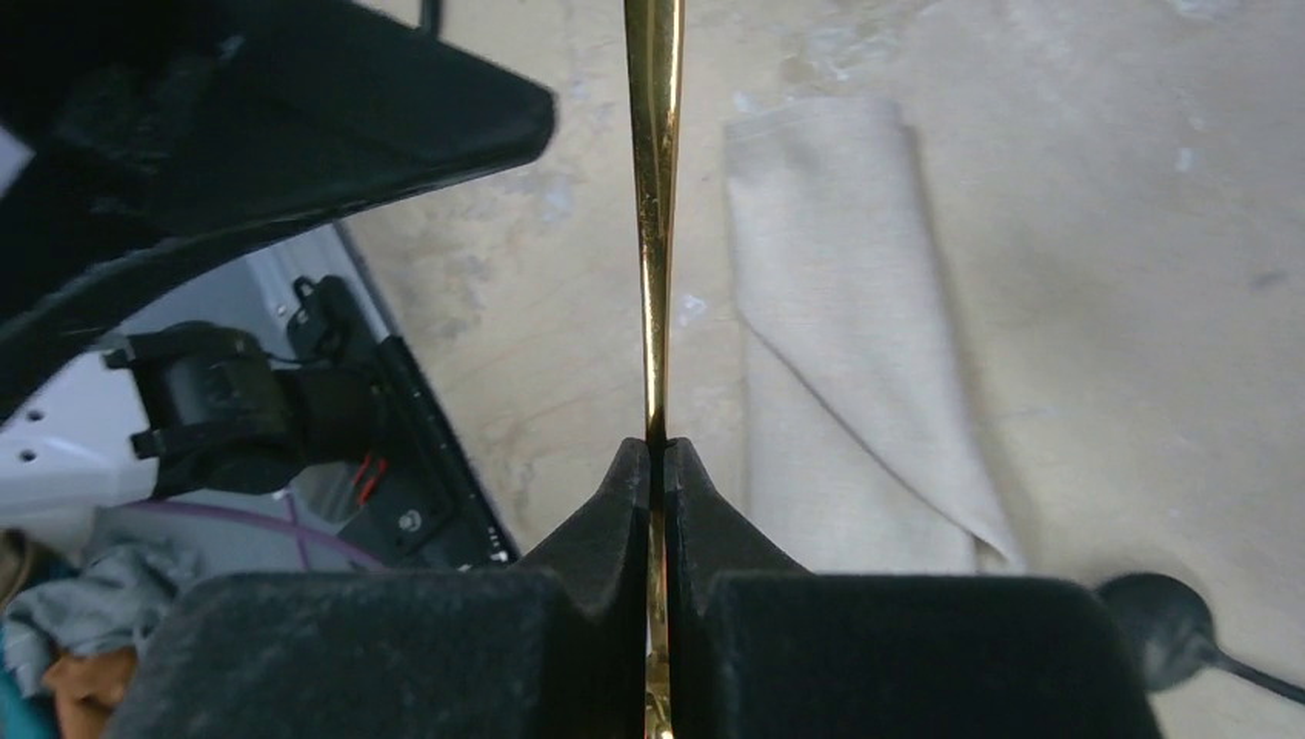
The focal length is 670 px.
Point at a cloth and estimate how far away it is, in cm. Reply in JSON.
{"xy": [871, 491], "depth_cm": 28.6}
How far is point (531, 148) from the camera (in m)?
0.14
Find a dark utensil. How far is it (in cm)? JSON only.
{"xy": [1158, 607], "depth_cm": 24.6}
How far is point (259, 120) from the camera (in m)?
0.12
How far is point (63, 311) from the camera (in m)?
0.12
